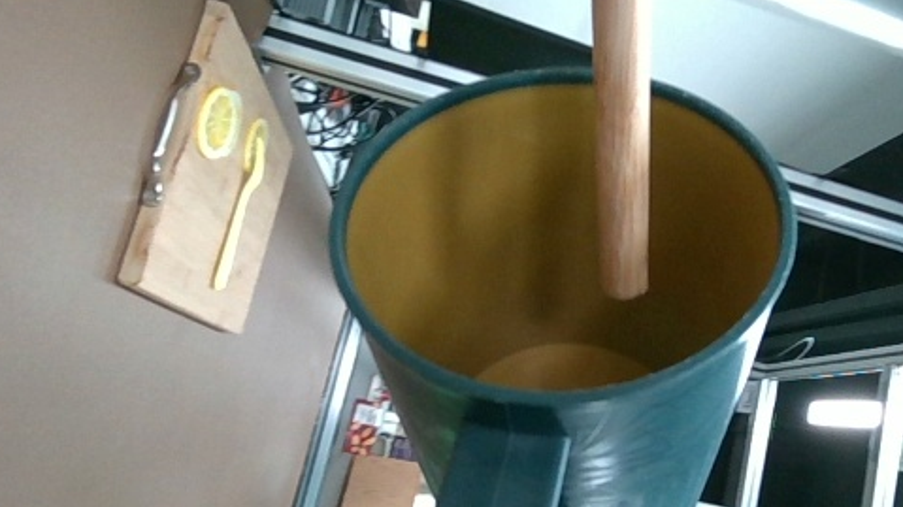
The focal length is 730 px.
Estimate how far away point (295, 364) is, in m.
1.378
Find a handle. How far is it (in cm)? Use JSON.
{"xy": [615, 164], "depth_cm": 13.6}
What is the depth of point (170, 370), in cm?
70.0
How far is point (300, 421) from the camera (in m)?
1.602
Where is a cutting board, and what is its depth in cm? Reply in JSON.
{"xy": [176, 244], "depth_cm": 59.5}
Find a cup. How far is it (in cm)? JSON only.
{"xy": [566, 409], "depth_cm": 10.8}
